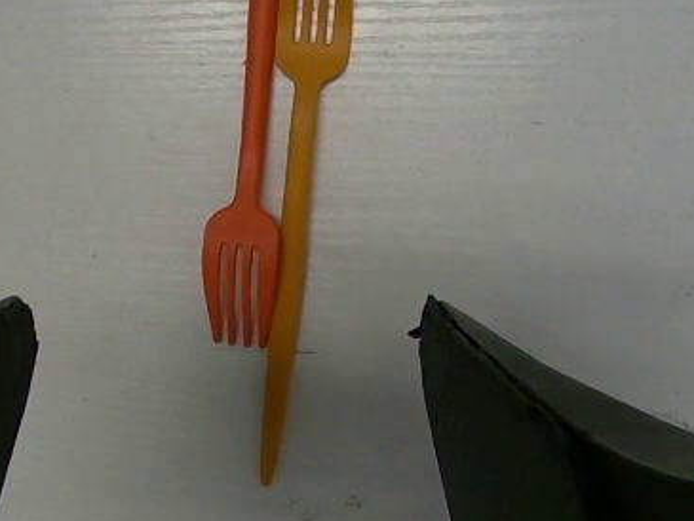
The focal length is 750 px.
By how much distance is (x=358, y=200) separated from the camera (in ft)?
0.761

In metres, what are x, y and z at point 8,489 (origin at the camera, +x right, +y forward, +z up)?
(-0.119, 0.252, -0.081)

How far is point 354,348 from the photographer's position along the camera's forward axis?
239mm

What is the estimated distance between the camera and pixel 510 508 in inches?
4.04

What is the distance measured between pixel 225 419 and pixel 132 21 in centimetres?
13.2

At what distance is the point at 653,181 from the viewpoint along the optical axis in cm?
22.8

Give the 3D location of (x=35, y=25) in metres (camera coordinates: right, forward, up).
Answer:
(-0.100, 0.226, 0.075)

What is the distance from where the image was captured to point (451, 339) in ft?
0.428

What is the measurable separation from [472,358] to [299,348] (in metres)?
0.127

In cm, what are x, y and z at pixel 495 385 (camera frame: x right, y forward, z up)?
(2.0, 10.7, -1.7)

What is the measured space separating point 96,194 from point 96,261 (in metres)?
0.022

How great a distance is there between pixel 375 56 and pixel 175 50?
0.203ft

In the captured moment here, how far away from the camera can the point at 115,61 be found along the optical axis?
0.227m

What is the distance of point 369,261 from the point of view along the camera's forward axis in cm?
23.5

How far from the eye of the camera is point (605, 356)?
0.777 ft

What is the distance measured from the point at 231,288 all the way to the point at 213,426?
50 mm

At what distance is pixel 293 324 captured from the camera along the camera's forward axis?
0.237 m

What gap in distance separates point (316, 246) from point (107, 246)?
0.069m
